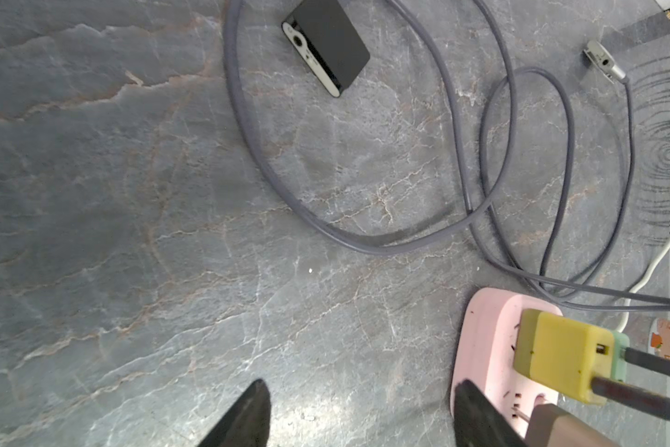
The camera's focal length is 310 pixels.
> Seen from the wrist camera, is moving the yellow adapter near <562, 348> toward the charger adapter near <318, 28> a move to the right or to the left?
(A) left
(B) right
(A)
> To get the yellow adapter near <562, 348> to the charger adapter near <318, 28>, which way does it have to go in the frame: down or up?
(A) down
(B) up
(B)
